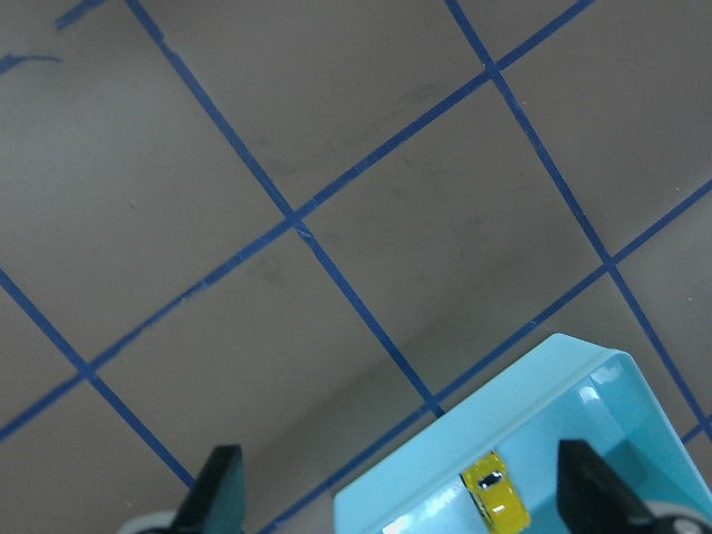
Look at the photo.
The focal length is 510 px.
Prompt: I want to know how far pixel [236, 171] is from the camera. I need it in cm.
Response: 47.8

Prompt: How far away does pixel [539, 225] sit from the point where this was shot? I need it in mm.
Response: 529

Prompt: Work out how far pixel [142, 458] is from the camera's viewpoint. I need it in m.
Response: 0.506

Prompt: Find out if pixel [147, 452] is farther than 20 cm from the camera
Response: yep

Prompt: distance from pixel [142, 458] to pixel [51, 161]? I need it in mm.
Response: 293

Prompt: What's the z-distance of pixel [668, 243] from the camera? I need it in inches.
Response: 21.8

